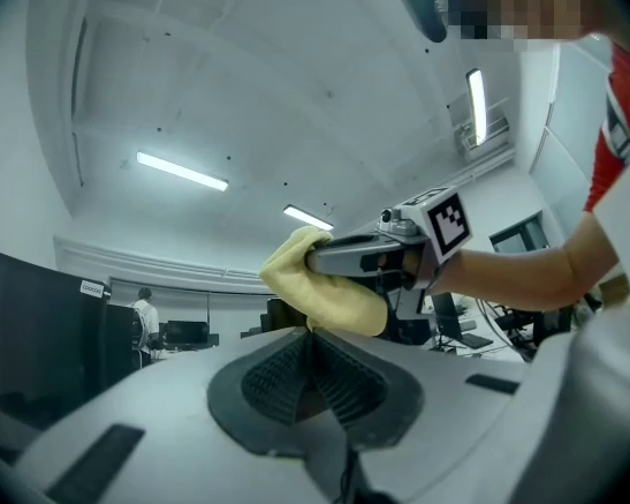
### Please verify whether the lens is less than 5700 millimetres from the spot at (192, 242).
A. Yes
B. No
A

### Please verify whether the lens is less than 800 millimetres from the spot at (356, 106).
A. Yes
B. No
B

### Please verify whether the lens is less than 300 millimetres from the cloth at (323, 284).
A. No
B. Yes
B

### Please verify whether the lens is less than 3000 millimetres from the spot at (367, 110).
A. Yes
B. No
A

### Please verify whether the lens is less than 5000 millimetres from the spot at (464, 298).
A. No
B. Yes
B

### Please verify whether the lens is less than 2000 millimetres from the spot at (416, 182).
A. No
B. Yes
A

